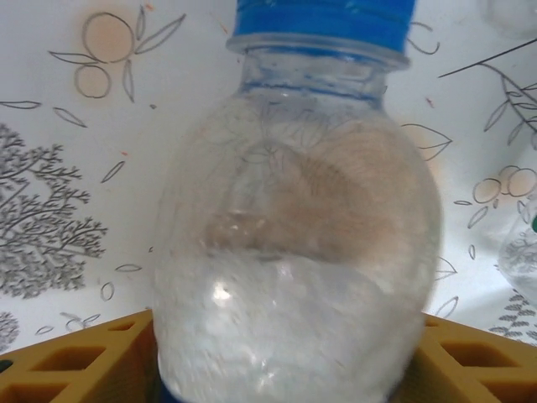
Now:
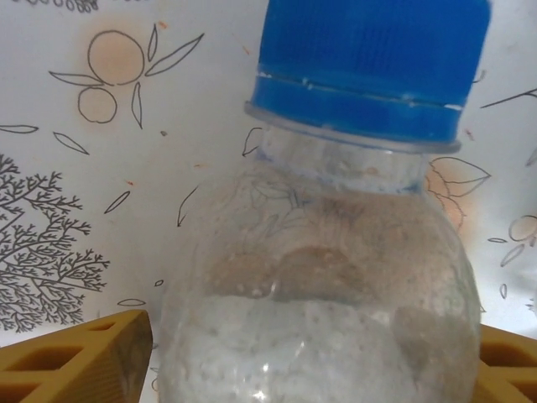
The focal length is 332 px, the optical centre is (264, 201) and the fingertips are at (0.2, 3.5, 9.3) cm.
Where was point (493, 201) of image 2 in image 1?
[456, 165]
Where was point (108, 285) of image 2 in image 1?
[107, 252]
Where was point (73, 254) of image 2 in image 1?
[74, 222]
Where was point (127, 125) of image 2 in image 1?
[120, 99]
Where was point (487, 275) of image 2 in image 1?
[455, 236]
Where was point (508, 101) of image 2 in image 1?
[462, 70]
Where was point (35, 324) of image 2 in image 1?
[40, 291]
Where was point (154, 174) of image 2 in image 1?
[146, 144]
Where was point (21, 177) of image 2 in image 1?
[25, 150]
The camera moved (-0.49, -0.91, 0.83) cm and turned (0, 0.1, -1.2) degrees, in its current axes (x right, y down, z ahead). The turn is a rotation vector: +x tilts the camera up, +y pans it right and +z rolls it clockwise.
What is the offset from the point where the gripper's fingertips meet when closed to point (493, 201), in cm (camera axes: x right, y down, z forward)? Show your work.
Same point in image 1: (456, 165)
Lens distortion: small
With the camera's turn undone = (456, 165) rotated by (0, -0.1, 1.2) degrees = (456, 169)
Shift in x = 456 - 493 = -37 px
Pixels from centre = 456 - 264 = 192 px
Depth = (focal length · move right - pixels from centre · move ahead) / shift = (332 · (-0.49) - 192 · 0.83) / (-37) = (-162.68 - 159.36) / (-37) = -322.04 / (-37) = 8.7 cm
Right of the camera = (x - centre x) · depth / focal length = (493 - 264) · 8.7 / 332 = 6.0 cm
Down from the camera = (y - centre y) · depth / focal length = (201 - 201) · 8.7 / 332 = 0.0 cm
Offset = (right, down, depth) - fingertips = (6.0, 0.0, 8.7) - (0.2, 3.5, 9.3) = (5.8, -3.5, -0.6) cm
Between the fingers? no
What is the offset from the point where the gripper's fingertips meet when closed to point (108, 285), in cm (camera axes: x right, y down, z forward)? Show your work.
Same point in image 1: (107, 252)
Lens distortion: small
With the camera's turn undone = (107, 252) rotated by (0, -0.1, 1.2) degrees = (105, 249)
Shift in y = 249 - 285 = -36 px
Pixels from centre = 249 - 201 = 48 px
Depth = (focal length · move down - pixels from centre · move ahead) / shift = (332 · (-0.91) - 48 · 0.83) / (-36) = (-302.12 - 39.84) / (-36) = -341.96 / (-36) = 9.5 cm
Right of the camera = (x - centre x) · depth / focal length = (108 - 264) · 9.5 / 332 = -4.5 cm
Down from the camera = (y - centre y) · depth / focal length = (285 - 201) · 9.5 / 332 = 2.4 cm
Offset = (right, down, depth) - fingertips = (-4.5, 2.4, 9.5) - (0.2, 3.5, 9.3) = (-4.7, -1.1, 0.2) cm
Between the fingers? maybe
